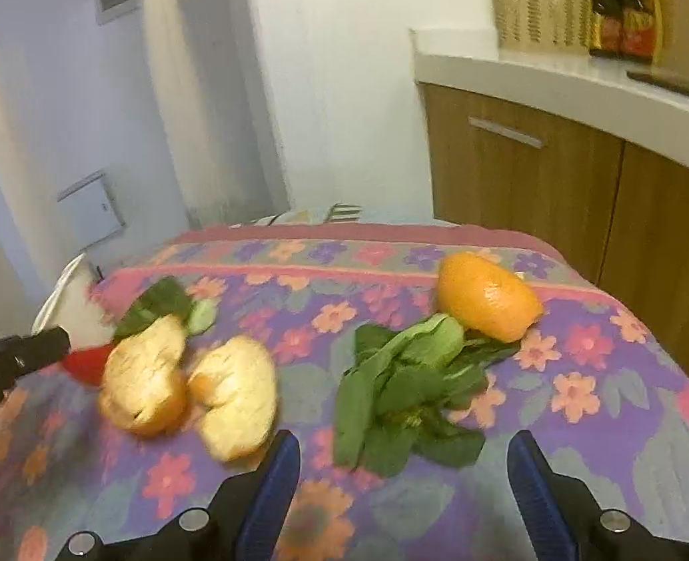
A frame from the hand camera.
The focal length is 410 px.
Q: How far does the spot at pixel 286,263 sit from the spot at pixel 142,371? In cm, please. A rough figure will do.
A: 14 centimetres
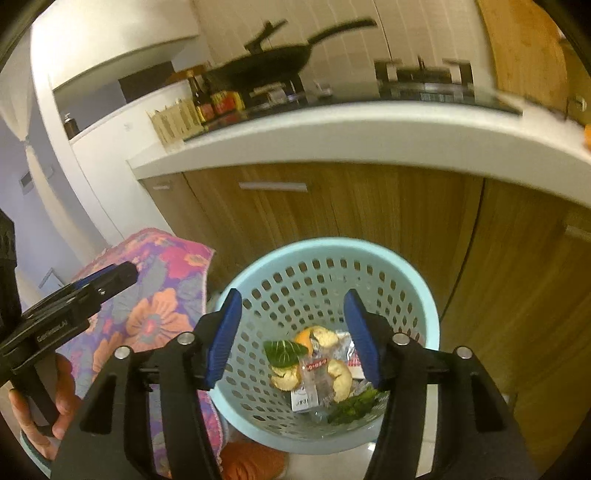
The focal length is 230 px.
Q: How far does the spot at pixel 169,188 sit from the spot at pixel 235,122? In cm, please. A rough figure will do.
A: 33 centimetres
